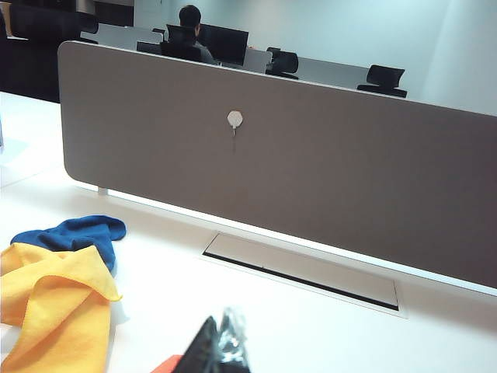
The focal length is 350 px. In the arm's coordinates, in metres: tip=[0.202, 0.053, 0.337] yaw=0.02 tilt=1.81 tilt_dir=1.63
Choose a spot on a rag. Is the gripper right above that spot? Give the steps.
Rag: at (54, 304)
Spot straight below the gripper: below the image
Gap right in the image ~ -0.200 m
Gap up in the image ~ 0.270 m
Image right, in the arm's axes = (cos(yaw), sin(yaw)) = (cos(0.02), sin(0.02)) = (1.000, 0.020)
Image up, in the arm's axes = (-sin(yaw), cos(yaw)) = (-0.020, 1.000)
Move = gap right * image right + gap up * image up = -0.200 * (1.000, 0.020) + 0.270 * (-0.020, 1.000) = (-0.205, 0.266) m
Target = tip + move = (0.202, 0.053) + (-0.205, 0.266) = (-0.003, 0.319) m
Distance to move = sqrt((-0.205)**2 + 0.266**2) = 0.336 m
Lined up (within 0.02 m)? 0.336 >= 0.02, so no
